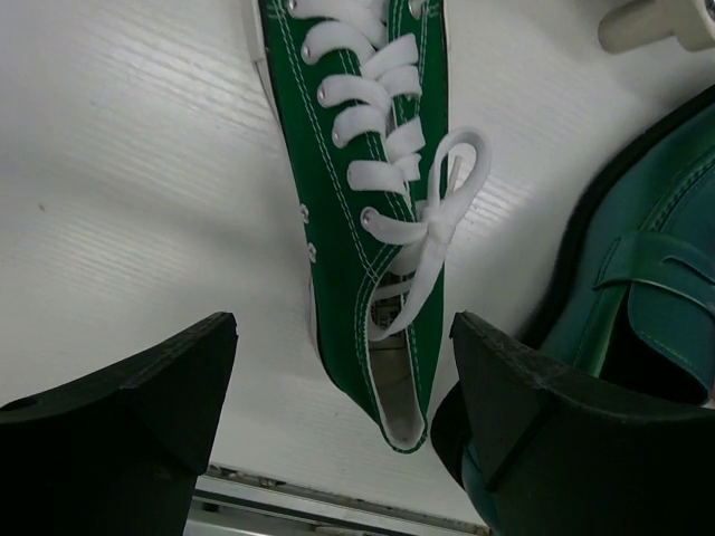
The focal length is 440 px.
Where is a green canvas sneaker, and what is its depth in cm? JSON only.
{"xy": [353, 69], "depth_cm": 16.4}
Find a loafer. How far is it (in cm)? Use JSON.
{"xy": [623, 315], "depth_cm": 19.7}
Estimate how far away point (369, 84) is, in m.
0.162
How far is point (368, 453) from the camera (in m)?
0.272
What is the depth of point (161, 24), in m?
0.196
